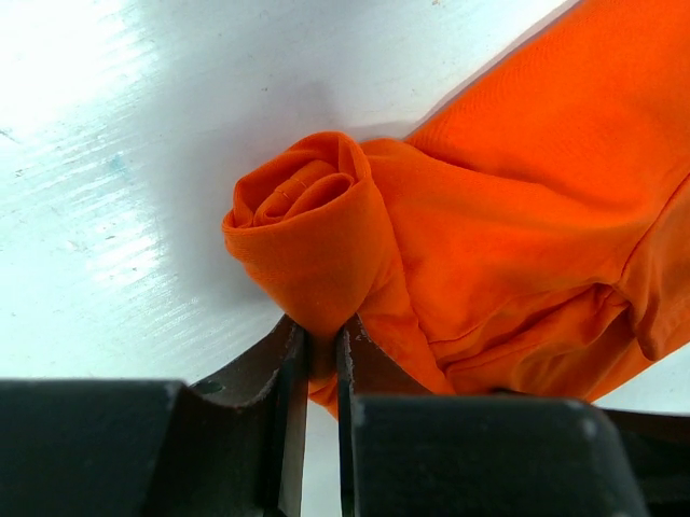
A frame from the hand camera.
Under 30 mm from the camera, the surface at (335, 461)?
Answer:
No
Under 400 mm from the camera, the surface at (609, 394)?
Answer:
Yes
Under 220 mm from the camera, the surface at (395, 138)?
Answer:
Yes
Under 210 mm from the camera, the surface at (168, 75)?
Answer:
Yes
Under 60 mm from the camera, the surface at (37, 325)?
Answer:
No
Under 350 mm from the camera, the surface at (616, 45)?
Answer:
Yes
